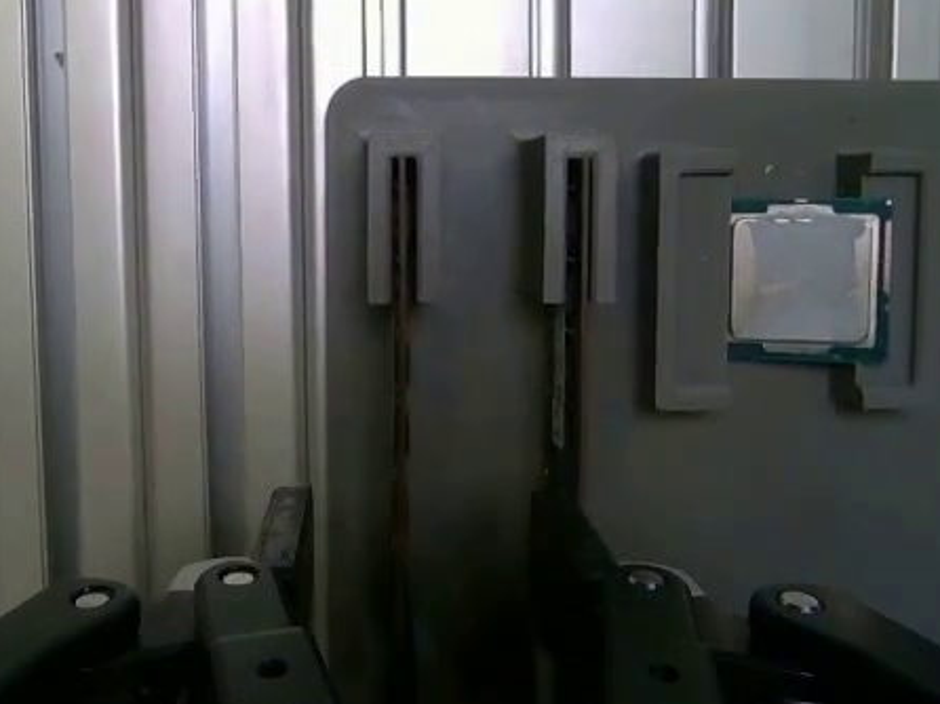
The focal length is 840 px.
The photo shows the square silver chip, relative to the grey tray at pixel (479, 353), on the right.
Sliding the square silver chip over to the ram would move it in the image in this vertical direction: down.
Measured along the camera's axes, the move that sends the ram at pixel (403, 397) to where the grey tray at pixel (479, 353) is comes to 18 millimeters to the right, 9 millimeters up and 6 millimeters forward.
